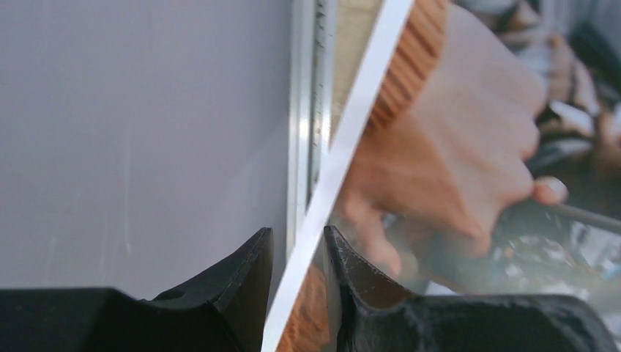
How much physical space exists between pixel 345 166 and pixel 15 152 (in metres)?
0.17

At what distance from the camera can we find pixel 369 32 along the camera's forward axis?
200mm

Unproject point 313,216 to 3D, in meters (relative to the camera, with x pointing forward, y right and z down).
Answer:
(0.236, -0.001, 0.028)

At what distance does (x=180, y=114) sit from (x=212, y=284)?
4.25 inches

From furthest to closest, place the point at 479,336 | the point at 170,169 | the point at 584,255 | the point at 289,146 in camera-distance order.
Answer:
1. the point at 289,146
2. the point at 584,255
3. the point at 170,169
4. the point at 479,336

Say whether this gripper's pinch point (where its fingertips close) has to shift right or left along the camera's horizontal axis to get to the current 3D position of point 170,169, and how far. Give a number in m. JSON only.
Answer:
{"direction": "left", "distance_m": 0.065}

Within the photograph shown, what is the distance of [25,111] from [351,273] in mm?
112

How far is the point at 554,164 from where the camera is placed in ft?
0.59

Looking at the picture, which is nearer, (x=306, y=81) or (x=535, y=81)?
(x=535, y=81)

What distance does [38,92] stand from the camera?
10.0cm

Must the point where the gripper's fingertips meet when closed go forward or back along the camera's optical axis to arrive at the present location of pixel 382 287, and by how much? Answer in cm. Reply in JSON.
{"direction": "back", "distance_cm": 7.2}

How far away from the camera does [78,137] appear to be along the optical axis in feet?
0.37

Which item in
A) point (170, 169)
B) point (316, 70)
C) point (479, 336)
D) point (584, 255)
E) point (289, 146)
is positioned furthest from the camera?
point (289, 146)

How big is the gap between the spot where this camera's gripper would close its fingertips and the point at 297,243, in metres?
0.10

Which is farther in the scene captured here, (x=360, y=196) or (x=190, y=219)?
(x=360, y=196)

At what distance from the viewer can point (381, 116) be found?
20.4 centimetres

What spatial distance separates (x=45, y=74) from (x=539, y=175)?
23.7 centimetres

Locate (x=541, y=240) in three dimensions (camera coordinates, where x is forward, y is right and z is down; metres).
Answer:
(0.191, 0.139, 0.038)

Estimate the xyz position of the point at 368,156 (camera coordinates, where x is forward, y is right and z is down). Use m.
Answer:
(0.213, 0.036, -0.015)

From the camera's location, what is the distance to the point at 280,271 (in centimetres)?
26.7

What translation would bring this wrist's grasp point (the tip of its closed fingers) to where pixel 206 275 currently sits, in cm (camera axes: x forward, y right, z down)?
(-6.1, -2.2, 0.2)

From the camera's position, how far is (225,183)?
0.20m

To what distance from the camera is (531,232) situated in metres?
0.19

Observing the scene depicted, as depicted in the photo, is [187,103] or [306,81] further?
[306,81]

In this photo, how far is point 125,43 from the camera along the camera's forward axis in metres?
0.12

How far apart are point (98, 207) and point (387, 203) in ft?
0.54

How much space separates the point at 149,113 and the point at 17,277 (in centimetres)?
7.7
